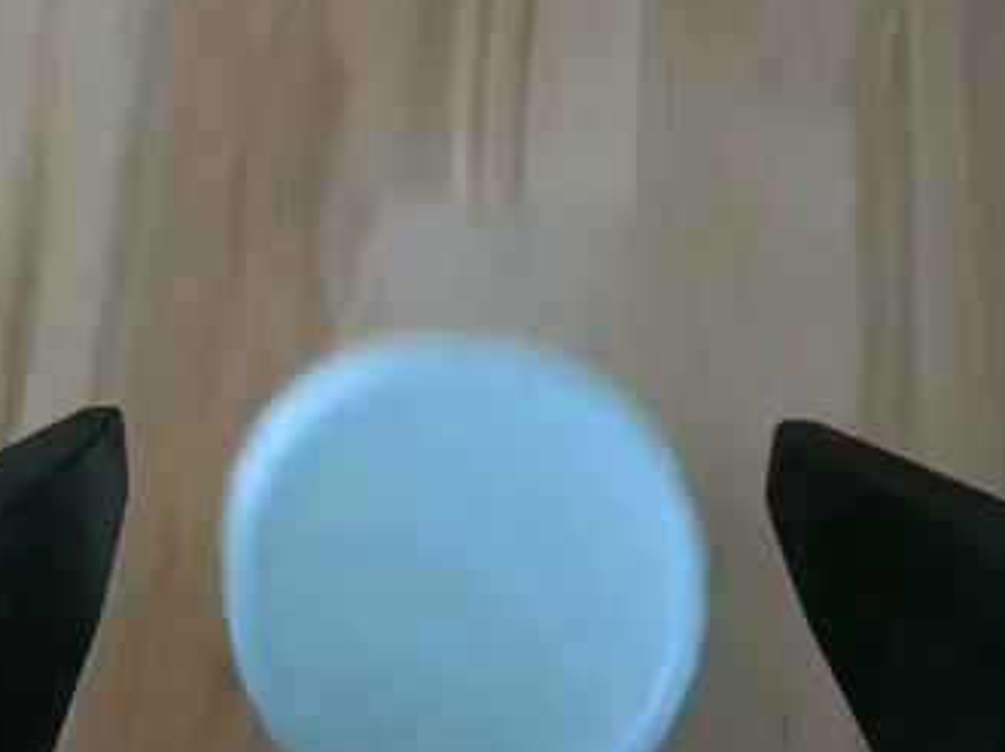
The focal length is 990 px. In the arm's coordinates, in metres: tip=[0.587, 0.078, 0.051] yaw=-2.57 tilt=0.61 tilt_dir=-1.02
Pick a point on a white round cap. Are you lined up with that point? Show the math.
White round cap: pixel (467, 546)
Where the gripper would land if lowered vertically: (466, 470)
Error right in the picture ≈ -0.003 m
Error up in the picture ≈ -0.009 m
Picture right, in the arm's axes = (cos(yaw), sin(yaw)) = (cos(-2.57), sin(-2.57)) = (-0.841, -0.541)
Picture up, in the arm's axes = (-sin(yaw), cos(yaw)) = (0.541, -0.841)
Move = error right × picture right + error up × picture up = -0.003 × (-0.841, -0.541) + (-0.009) × (0.541, -0.841) = (-0.002, 0.009) m
New position = tip + move = (0.587, 0.078) + (-0.002, 0.009) = (0.585, 0.087) m
Length of the move = √((-0.002)² + 0.009²) = 0.009 m
Lined up (within 0.02 m)? 0.009 < 0.02, so yes
